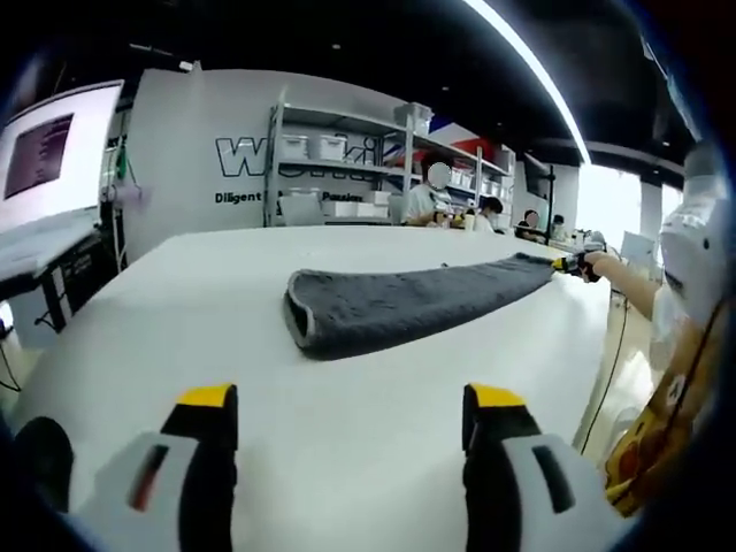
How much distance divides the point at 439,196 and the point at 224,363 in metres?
1.802

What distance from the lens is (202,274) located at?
0.398 metres

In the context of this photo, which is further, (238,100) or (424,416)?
(238,100)

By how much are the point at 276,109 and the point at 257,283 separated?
263.1cm

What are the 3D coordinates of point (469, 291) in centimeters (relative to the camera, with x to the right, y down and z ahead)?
(16.7, 2.2, 34.2)

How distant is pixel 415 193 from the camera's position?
1.692 metres

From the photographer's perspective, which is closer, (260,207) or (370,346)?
(370,346)

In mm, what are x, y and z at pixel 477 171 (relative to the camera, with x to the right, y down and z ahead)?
(1868, -1666, 3246)

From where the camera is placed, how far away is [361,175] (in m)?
2.994

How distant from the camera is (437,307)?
0.912 feet

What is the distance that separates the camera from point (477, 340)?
0.242m

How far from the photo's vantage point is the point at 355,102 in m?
2.628

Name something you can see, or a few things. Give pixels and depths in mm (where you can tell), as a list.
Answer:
- white table [173, 299]: 283 mm
- dark grey towel [403, 304]
- back wall [196, 138]: 1814 mm

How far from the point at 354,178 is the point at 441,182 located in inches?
60.82

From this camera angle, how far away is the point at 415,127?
2537 millimetres

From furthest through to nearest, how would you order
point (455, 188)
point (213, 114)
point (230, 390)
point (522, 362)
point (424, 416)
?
point (455, 188)
point (213, 114)
point (522, 362)
point (424, 416)
point (230, 390)

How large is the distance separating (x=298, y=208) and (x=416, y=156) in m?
2.627

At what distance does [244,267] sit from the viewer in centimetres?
45.3
